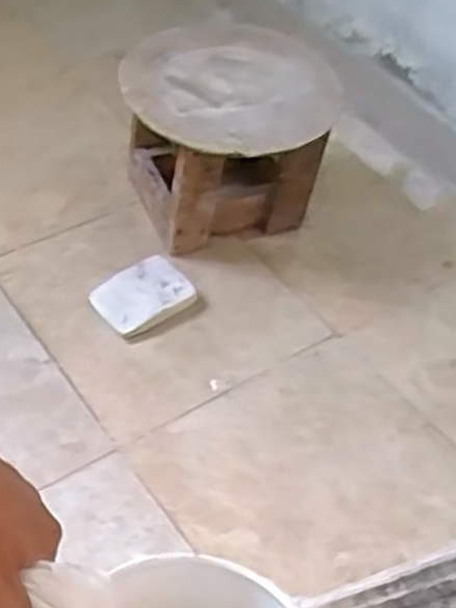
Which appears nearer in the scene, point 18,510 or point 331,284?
point 18,510

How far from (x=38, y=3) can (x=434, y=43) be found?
0.588 m

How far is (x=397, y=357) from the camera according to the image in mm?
886

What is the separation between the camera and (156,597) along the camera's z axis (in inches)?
21.06

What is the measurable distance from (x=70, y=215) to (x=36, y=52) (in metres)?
0.347

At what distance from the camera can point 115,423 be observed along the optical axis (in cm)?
76.8

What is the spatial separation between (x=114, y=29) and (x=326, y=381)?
0.676 meters

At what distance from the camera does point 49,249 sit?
90.6 cm

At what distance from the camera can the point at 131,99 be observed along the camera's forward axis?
838mm

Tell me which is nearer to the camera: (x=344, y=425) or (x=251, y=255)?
(x=344, y=425)

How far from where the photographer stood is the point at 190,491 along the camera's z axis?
73.2 cm

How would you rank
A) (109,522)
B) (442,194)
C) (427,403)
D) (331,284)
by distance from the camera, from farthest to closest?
(442,194), (331,284), (427,403), (109,522)

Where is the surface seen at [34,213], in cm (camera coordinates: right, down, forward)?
(-23.3, -10.8, 93.4)

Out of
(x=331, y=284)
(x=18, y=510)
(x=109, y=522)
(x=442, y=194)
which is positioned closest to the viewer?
(x=18, y=510)

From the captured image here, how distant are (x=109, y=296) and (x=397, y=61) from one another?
0.518 metres

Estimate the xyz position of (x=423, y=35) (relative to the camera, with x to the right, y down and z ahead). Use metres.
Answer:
(0.238, -0.328, 1.061)

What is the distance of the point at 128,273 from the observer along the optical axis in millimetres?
882

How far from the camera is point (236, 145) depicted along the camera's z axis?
0.824 meters

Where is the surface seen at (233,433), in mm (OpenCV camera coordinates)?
(5, 132, 783)

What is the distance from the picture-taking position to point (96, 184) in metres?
0.964

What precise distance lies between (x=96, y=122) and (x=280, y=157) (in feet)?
0.939

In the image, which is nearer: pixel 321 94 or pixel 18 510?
pixel 18 510

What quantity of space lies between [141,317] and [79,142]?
0.937ft
